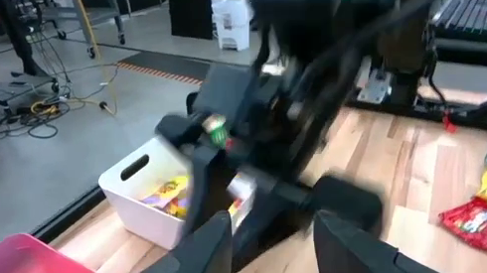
1. How far is the white bin near (x=156, y=162) in front of your fingers, counting only the direction they point (centimetres)?
37.4
2. How far is the red packet near (x=472, y=220) in front of your fingers, counting only the direction they point (centimetres)?
27.0
3. Determine if the red packet near (x=472, y=220) is positioned left of the end effector. Return a boolean.
False
